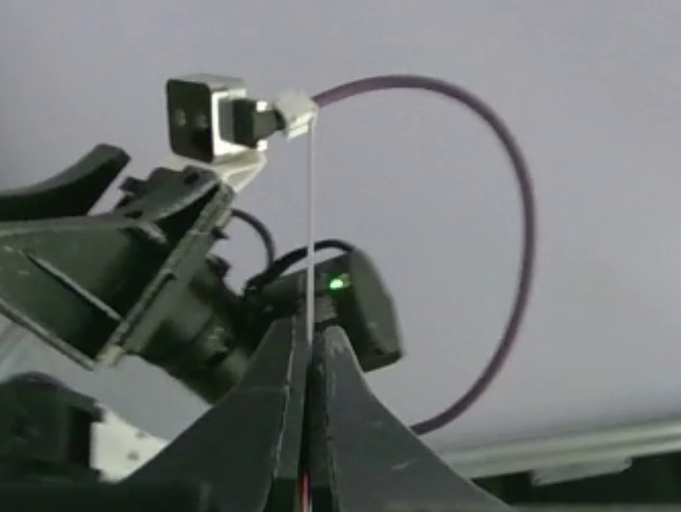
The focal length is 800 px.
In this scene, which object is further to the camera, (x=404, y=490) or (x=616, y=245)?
(x=616, y=245)

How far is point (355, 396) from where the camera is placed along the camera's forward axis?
105 millimetres

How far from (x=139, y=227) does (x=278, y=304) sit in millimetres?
99

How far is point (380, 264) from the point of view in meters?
0.83

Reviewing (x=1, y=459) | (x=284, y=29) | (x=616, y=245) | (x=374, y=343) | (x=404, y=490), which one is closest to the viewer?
(x=404, y=490)

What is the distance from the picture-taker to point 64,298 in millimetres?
322

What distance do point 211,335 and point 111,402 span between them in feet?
1.68

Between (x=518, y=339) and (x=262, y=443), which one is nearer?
(x=262, y=443)

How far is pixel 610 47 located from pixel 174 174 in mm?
530

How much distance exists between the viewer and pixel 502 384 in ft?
2.92

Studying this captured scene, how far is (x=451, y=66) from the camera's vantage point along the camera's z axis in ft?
2.50

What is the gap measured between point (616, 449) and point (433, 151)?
410 mm

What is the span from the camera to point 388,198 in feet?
2.65

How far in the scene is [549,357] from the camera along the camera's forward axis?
880 millimetres

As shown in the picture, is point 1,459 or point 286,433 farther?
point 1,459

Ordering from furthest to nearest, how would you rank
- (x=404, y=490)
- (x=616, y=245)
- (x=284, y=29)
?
(x=616, y=245), (x=284, y=29), (x=404, y=490)

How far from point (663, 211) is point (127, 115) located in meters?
0.55

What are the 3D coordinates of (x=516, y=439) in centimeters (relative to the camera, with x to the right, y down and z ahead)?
(19.8, 20.7, 91.4)

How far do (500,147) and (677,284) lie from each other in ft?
0.81

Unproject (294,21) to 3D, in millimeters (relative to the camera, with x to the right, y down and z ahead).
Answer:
(-44, -220, 741)

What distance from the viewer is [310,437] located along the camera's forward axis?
0.308 feet

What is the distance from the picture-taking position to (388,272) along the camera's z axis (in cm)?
83.5

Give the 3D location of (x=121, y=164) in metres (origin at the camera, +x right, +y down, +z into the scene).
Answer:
(-0.113, -0.047, 0.403)
